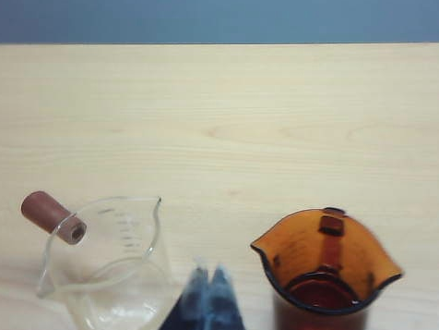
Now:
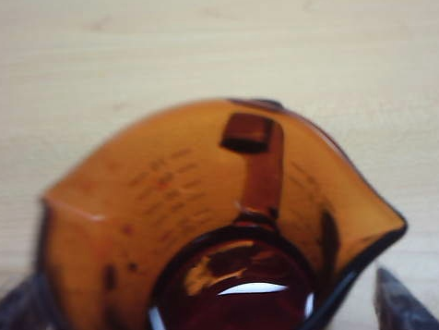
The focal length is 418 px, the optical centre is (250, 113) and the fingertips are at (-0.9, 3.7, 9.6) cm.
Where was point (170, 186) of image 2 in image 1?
[294, 246]
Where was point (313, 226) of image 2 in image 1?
[361, 273]
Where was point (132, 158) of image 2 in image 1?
[284, 232]
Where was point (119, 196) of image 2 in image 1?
[277, 248]
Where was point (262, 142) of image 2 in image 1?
[338, 231]
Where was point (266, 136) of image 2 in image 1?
[340, 228]
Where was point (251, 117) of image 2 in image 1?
[332, 218]
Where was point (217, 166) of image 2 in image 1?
[313, 240]
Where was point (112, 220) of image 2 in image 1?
[274, 258]
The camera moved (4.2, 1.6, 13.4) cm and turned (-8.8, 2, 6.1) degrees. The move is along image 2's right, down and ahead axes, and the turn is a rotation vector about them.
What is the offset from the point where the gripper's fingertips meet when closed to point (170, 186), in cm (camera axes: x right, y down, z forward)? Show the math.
Match in image 1: (294, 246)
Lens distortion: small
Corrected for the turn = (294, 246) rotated by (8.8, -2, -6.1) degrees = (288, 173)
Disparity in x = 288 − 170 = 118 px
Pixels from centre = 288 − 250 = 38 px
Depth = (focal length × move right − pixels from centre × move ahead) ÷ disparity = (418 × 4.2 − 38 × 13.4) ÷ 118 = (1755.6 − 509.2) ÷ 118 = 1246.4 ÷ 118 = 10.6 cm
Right of the camera = (x − centre x) × depth ÷ focal length = (170 − 250) × 10.6 ÷ 418 = -2.0 cm
Down from the camera = (y − centre y) × depth ÷ focal length = (186 − 113) × 10.6 ÷ 418 = 1.9 cm
From the fingertips = (right, down, depth) − fingertips = (-2.0, 1.9, 10.6) − (-0.9, 3.7, 9.6) = (-1.1, -1.8, 1.0) cm
Is that point where the fingertips would close? no
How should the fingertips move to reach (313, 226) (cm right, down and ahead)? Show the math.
Match in image 1: (361, 273)
Lens distortion: small
Corrected for the turn = (361, 273) rotated by (8.8, -2, -6.1) degrees = (353, 191)
Disparity in x = 353 − 313 = 40 px
Pixels from centre = 353 − 250 = 103 px
Depth = (focal length × move right − pixels from centre × move ahead) ÷ disparity = (418 × 4.2 − 103 × 13.4) ÷ 40 = (1755.6 − 1380.2) ÷ 40 = 375.4 ÷ 40 = 9.4 cm
Right of the camera = (x − centre x) × depth ÷ focal length = (313 − 250) × 9.4 ÷ 418 = 1.4 cm
Down from the camera = (y − centre y) × depth ÷ focal length = (226 − 113) × 9.4 ÷ 418 = 2.5 cm
From the fingertips = (right, down, depth) − fingertips = (1.4, 2.5, 9.4) − (-0.9, 3.7, 9.6) = (2.3, -1.2, -0.2) cm
Is that point where the fingertips would close? maybe
